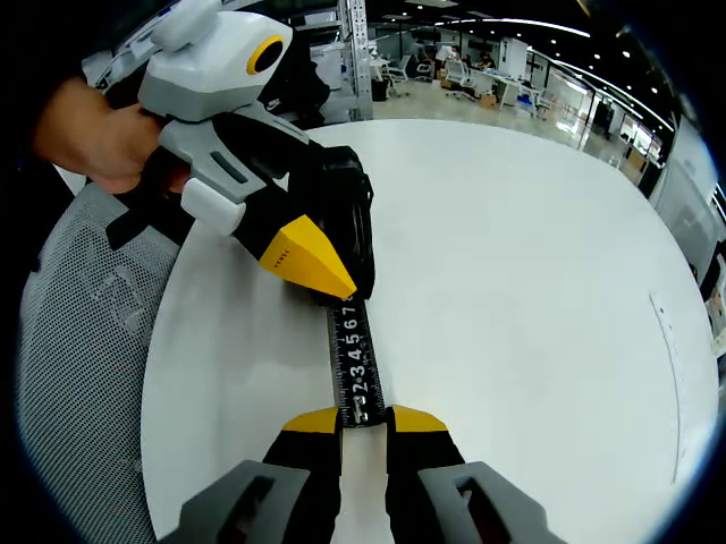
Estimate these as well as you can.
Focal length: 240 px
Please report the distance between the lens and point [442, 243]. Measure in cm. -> 18.2
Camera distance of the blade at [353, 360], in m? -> 0.117
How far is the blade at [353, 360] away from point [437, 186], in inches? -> 7.7
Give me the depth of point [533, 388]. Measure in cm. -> 11.7
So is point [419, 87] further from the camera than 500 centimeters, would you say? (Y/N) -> N
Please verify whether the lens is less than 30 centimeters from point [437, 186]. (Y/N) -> Y
